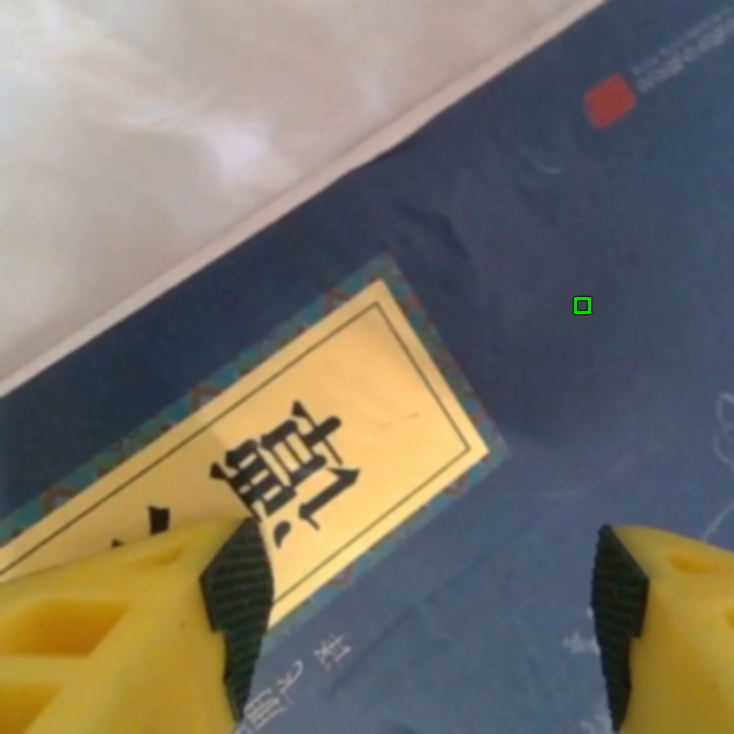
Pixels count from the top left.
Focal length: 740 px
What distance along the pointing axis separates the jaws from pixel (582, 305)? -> ~1.2 inches
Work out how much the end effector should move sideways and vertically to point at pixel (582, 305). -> right: 0.9 inches and up: 0.8 inches
